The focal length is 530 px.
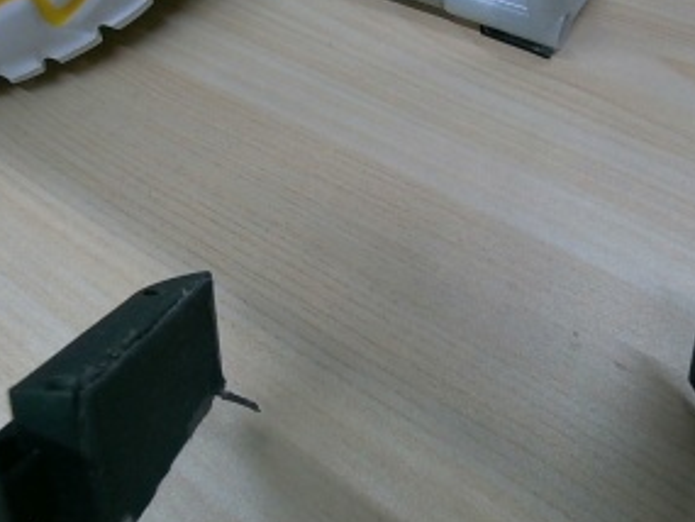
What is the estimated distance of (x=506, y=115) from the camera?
0.446 ft

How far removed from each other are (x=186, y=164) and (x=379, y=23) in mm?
72

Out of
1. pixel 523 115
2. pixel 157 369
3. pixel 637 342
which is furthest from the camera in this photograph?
pixel 523 115

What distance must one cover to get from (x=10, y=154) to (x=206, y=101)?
0.056m

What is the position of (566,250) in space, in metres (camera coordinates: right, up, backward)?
(0.049, 0.002, -0.115)

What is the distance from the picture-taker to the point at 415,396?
105 mm

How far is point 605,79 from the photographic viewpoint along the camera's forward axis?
0.448ft

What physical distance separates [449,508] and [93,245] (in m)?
0.104

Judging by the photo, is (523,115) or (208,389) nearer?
(208,389)

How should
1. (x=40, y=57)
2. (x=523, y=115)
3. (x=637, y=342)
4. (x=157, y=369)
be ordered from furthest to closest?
(x=40, y=57) > (x=523, y=115) > (x=637, y=342) > (x=157, y=369)

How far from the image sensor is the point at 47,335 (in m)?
0.127

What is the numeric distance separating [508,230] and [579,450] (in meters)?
0.050

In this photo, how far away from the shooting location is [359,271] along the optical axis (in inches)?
4.77

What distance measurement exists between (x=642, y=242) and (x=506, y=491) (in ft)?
0.204

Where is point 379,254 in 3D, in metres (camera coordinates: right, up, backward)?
(0.008, 0.001, -0.122)

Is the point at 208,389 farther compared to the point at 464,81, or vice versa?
the point at 464,81

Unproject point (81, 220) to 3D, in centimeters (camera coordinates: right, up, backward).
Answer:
(-6.7, 1.0, -14.2)

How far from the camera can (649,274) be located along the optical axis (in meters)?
0.108

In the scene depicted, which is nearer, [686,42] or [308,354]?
[308,354]

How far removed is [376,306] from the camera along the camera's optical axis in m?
0.116

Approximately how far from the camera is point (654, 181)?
0.119 metres

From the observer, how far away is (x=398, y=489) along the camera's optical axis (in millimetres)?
98
